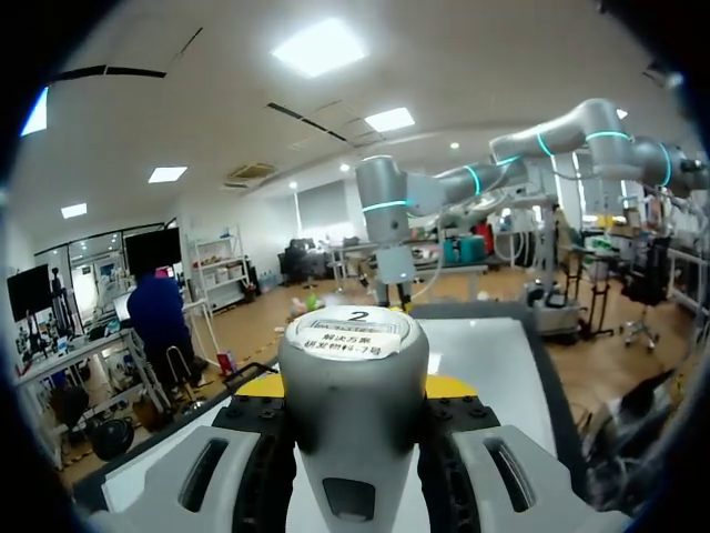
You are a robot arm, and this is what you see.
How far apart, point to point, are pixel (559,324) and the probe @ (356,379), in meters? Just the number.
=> 2.122
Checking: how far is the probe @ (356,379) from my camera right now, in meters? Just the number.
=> 0.062
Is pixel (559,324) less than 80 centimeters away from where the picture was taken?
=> no
